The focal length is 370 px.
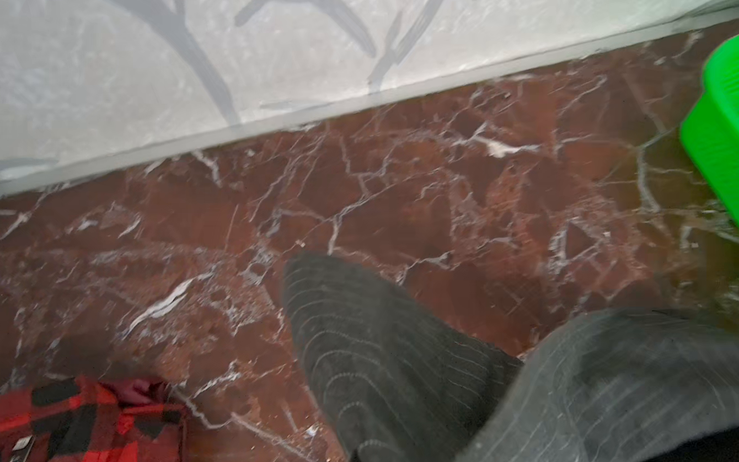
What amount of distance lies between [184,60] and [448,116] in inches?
12.94

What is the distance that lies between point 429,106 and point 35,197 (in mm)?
541

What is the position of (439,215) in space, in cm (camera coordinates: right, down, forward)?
(8.9, -1.7, 46.8)

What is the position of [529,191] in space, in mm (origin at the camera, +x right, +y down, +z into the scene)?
(203, -46, 471)

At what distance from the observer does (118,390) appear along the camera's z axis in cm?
38.8

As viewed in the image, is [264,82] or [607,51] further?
[607,51]

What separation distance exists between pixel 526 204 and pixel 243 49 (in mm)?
381

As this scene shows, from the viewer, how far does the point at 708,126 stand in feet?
1.384

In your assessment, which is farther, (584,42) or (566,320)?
(584,42)

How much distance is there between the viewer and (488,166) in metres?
0.486

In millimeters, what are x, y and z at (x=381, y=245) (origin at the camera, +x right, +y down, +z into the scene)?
(16, 17, 459)

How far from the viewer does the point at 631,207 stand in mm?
456

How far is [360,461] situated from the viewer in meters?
0.082

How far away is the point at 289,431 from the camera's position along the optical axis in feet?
1.292

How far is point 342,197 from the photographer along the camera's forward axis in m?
0.484

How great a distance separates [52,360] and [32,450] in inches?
4.56

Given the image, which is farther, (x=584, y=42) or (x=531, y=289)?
(x=584, y=42)

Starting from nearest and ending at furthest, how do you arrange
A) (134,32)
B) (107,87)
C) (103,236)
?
(134,32) → (107,87) → (103,236)

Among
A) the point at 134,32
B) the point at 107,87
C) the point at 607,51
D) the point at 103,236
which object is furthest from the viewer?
the point at 607,51

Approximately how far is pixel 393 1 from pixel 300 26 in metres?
0.110

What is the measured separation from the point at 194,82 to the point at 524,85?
43.1cm

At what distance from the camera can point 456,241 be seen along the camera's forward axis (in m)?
0.455

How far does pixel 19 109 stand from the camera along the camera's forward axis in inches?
17.58
